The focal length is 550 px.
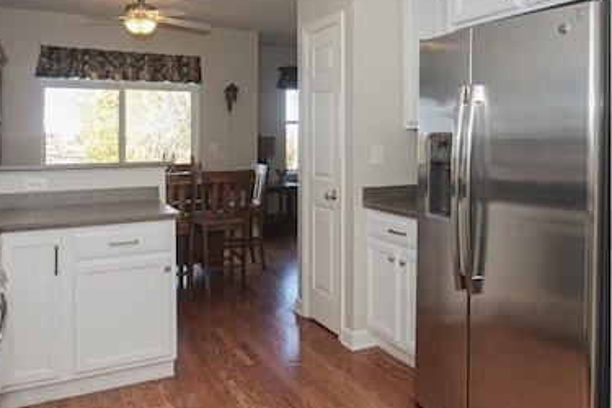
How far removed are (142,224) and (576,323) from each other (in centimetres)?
202

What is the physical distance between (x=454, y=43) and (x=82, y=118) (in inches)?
202

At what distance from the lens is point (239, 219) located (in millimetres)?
4778

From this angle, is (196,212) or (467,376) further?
(196,212)

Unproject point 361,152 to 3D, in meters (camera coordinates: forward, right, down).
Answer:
(3.34, 0.35, -0.32)

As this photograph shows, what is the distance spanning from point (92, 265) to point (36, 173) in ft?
2.26

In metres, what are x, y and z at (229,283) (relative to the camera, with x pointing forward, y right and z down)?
(4.99, -0.68, 0.70)

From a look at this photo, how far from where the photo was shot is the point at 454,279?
2.23m

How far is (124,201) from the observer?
10.6 feet

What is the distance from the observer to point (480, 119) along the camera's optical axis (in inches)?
79.9

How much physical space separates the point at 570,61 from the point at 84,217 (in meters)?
2.25

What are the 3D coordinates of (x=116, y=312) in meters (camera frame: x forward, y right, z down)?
(2.82, -0.94, 0.54)

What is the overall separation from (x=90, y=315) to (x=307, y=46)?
2.24 m

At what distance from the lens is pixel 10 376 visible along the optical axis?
8.56 feet

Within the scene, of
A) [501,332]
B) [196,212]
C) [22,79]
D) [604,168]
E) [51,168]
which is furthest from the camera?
[22,79]

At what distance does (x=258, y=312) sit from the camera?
4133 millimetres

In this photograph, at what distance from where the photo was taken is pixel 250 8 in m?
5.76

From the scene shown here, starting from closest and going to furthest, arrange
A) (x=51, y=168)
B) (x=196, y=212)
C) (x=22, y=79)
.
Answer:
(x=51, y=168) → (x=196, y=212) → (x=22, y=79)

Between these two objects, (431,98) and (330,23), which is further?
(330,23)

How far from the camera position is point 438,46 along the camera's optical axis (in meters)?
2.29

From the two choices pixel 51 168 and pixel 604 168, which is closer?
pixel 604 168

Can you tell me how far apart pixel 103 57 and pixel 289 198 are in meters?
3.23

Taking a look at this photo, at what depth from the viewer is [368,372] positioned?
3057 mm
